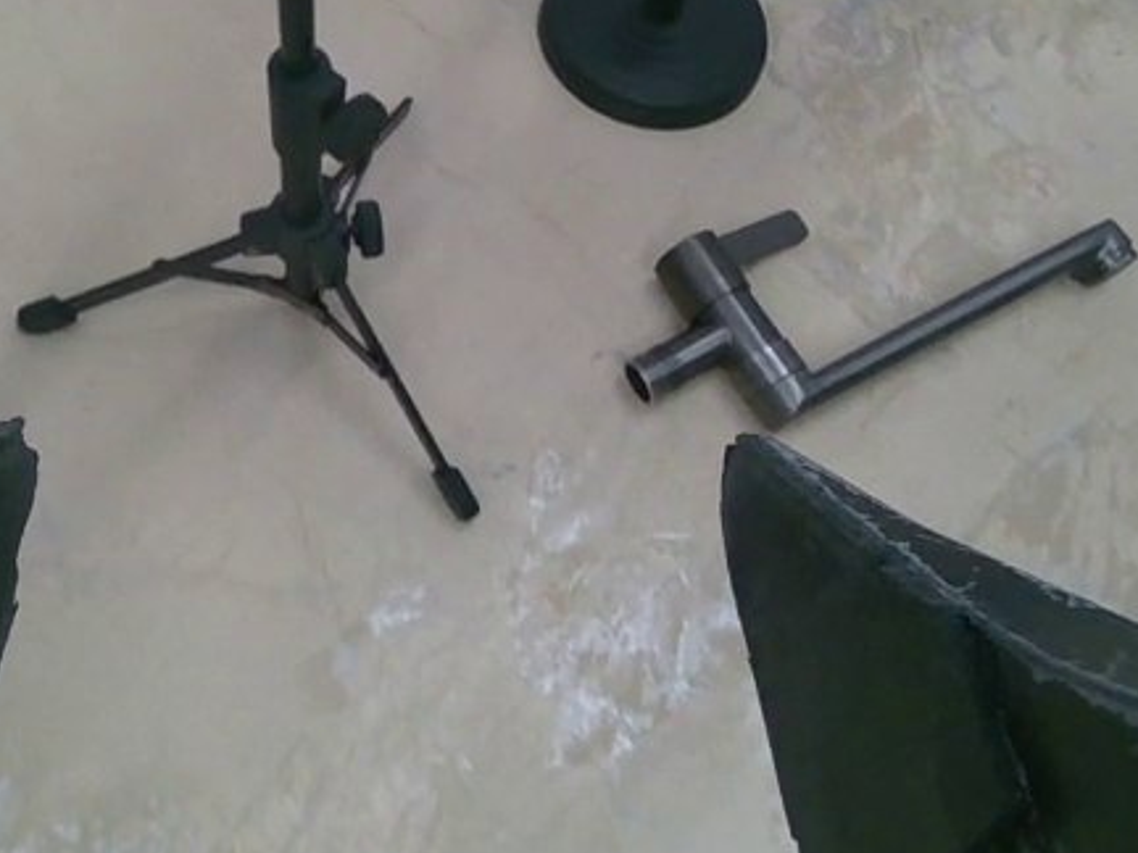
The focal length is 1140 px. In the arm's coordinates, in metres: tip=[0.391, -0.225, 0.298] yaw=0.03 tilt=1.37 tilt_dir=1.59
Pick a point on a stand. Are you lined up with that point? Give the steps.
Stand: at (317, 222)
Going straight down, the gripper lands at: (382, 755)
Offset right in the picture ≈ -0.027 m
Offset up in the picture ≈ 0.166 m
Picture right, in the arm's axes = (cos(yaw), sin(yaw)) = (cos(0.03), sin(0.03)) = (1.000, 0.030)
Picture up, in the arm's axes = (-sin(yaw), cos(yaw)) = (-0.030, 1.000)
Move = offset right × picture right + offset up × picture up = -0.027 × (1.000, 0.030) + 0.166 × (-0.030, 1.000) = (-0.032, 0.165) m
New position = tip + move = (0.391, -0.225) + (-0.032, 0.165) = (0.359, -0.060) m
Distance to move = √((-0.032)² + 0.165²) = 0.168 m
Lined up (within 0.02 m)? 0.168 ≥ 0.02, so no
